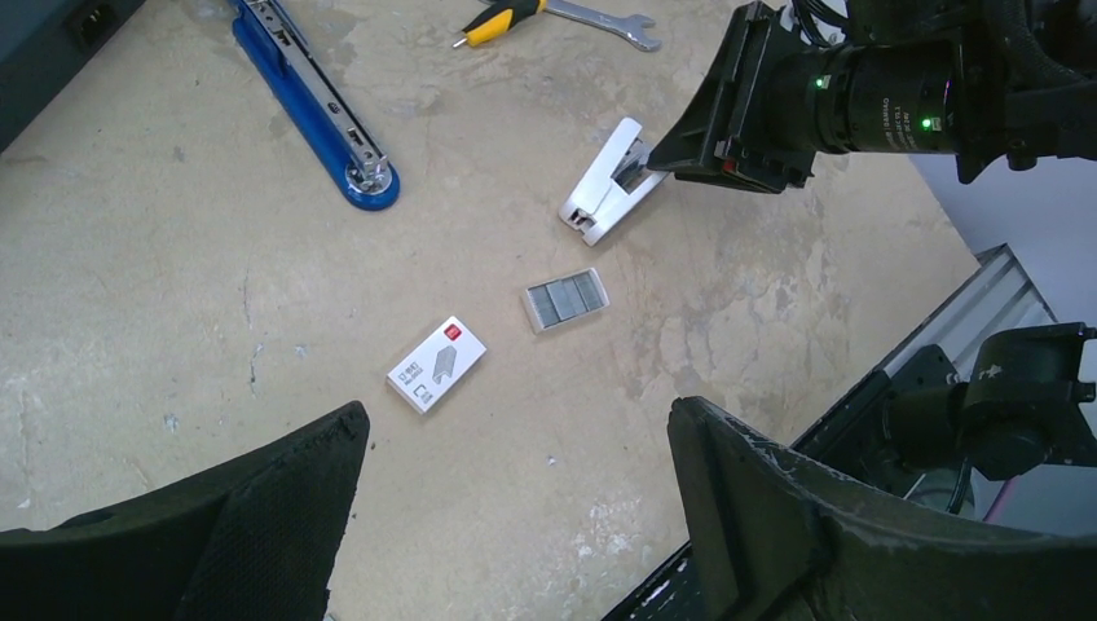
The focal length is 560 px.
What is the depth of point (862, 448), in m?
0.441
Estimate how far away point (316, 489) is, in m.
0.112
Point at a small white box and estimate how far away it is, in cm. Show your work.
Position in the image: (428, 371)
Opposite edges: (403, 397), (469, 331)
Size in the image = √((469 − 403)² + (397 − 331)²) = 93 px
True size ≈ 5.5 cm
Distance = focal length × true size / size in the image = 560 × 5.5 / 93 = 33.1 cm
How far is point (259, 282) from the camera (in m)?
0.320
